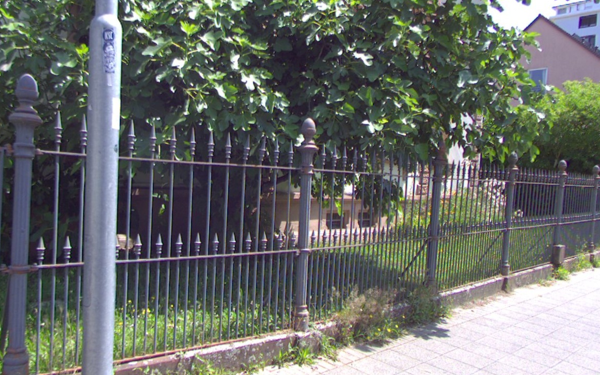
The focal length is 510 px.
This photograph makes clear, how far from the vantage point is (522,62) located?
680cm

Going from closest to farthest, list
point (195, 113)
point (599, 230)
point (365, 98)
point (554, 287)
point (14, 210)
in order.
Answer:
1. point (195, 113)
2. point (365, 98)
3. point (14, 210)
4. point (554, 287)
5. point (599, 230)

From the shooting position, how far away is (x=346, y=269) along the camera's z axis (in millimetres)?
6067

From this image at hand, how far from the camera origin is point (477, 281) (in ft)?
20.5

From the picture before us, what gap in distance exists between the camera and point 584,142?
55.2 feet

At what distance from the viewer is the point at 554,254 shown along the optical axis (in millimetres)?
8493

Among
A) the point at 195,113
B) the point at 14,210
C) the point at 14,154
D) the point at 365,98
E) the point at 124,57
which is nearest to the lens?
the point at 124,57

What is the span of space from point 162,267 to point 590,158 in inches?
590

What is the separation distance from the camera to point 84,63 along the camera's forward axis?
381 centimetres

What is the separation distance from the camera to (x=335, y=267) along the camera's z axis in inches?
233

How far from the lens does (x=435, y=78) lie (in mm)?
5273

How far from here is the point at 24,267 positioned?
479 cm

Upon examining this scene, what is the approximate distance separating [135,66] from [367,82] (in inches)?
96.8

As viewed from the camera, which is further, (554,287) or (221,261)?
(554,287)

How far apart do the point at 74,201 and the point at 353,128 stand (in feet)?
10.7

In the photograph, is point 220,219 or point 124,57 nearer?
point 124,57

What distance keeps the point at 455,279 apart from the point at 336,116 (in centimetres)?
243

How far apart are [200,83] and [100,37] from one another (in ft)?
5.23

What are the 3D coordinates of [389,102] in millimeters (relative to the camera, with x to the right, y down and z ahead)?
(772, -729, 4776)

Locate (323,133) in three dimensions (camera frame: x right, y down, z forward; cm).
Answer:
(19, -47, 469)

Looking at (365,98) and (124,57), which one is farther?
(365,98)

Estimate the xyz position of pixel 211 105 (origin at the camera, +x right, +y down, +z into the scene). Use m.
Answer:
(-0.75, -0.68, 4.33)

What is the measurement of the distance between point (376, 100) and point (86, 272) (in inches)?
126
